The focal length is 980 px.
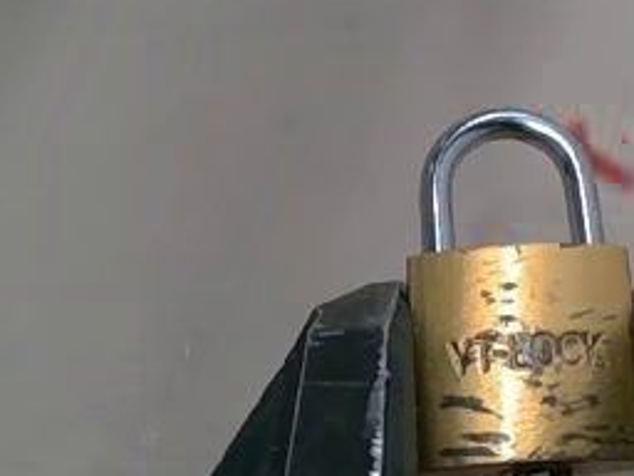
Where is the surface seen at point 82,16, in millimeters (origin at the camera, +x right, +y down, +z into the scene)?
(-32, -31, 143)

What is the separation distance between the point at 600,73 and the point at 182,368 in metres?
0.070

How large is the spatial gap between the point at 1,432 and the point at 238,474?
5.4 cm

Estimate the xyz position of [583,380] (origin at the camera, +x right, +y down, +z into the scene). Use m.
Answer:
(0.026, 0.014, 0.093)

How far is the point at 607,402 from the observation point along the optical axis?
9.3 cm

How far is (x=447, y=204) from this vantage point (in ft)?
0.369

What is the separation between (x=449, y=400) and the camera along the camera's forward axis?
9.6 cm

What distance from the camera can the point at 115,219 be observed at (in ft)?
0.420

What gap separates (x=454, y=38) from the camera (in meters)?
0.138

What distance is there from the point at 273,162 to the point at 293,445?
2.45 inches

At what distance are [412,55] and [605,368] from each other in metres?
0.060

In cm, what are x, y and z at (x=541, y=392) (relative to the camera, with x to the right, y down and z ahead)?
(2.2, 1.5, 9.3)

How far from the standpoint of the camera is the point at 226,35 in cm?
14.1

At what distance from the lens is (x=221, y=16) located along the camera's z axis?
0.466 ft

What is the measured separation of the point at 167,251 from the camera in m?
0.124

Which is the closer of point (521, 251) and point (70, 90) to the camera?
point (521, 251)

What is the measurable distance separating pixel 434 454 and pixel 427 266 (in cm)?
2.0

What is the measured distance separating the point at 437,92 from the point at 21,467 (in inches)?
2.74

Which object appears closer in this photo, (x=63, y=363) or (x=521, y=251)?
(x=521, y=251)

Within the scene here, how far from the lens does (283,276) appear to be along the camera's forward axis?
0.118 metres
